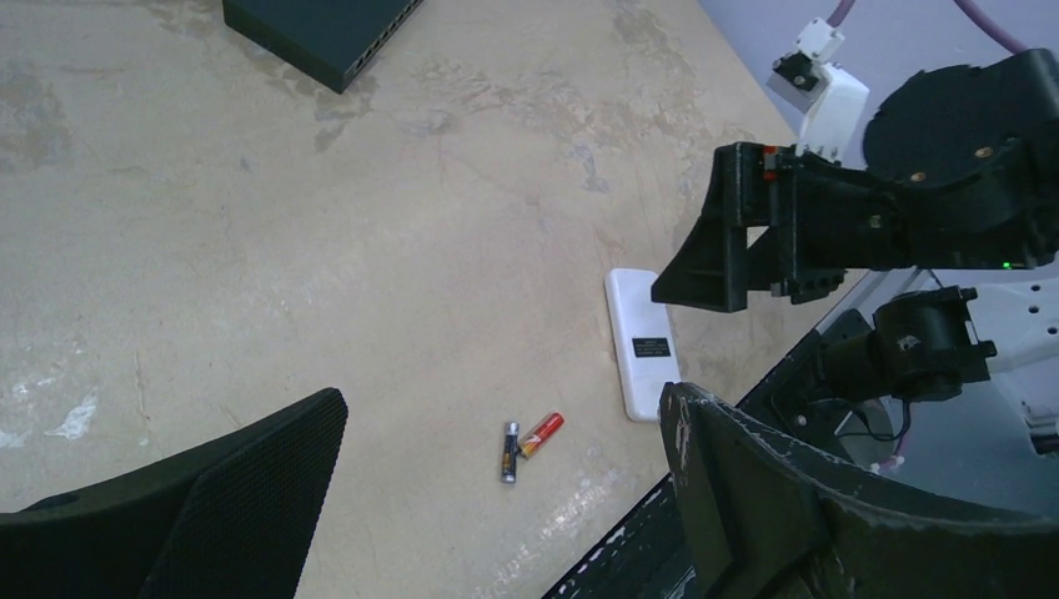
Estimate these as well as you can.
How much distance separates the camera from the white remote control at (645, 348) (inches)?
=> around 17.8 inches
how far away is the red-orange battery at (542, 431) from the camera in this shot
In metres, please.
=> around 0.396 metres
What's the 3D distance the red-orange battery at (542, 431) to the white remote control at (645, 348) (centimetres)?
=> around 11.7 centimetres
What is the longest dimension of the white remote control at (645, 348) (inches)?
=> around 5.2 inches
